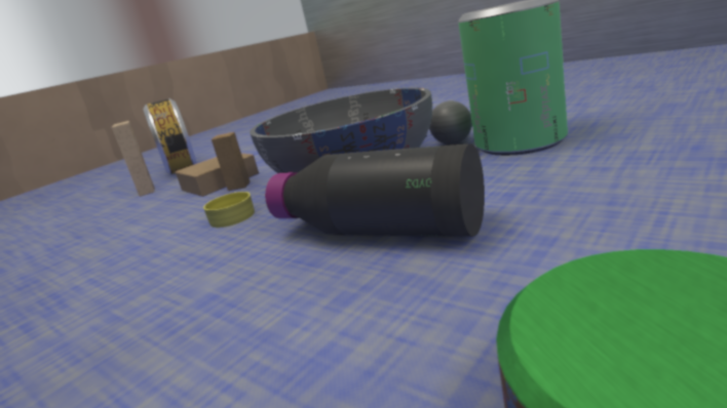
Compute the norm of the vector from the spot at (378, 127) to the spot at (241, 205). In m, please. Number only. 0.120
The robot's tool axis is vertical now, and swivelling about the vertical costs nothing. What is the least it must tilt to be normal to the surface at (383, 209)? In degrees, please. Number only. 89
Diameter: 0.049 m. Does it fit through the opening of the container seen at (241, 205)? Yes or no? no
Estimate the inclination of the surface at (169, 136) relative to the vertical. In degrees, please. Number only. 7
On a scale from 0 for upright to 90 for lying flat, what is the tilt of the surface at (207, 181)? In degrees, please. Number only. 0
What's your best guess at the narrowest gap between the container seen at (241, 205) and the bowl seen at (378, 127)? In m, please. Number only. 0.026
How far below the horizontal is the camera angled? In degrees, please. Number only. 21
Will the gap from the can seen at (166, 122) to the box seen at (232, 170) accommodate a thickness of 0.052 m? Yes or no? yes
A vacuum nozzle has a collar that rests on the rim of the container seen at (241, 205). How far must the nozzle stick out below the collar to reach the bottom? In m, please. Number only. 0.011
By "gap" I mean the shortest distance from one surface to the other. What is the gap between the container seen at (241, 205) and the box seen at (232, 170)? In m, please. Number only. 0.057
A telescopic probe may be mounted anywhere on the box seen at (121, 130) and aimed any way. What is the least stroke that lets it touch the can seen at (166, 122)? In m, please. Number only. 0.021
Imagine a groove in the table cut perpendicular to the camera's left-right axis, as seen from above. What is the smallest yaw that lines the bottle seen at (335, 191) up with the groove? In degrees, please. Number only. 59
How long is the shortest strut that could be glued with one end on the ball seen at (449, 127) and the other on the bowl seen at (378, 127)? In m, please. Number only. 0.014
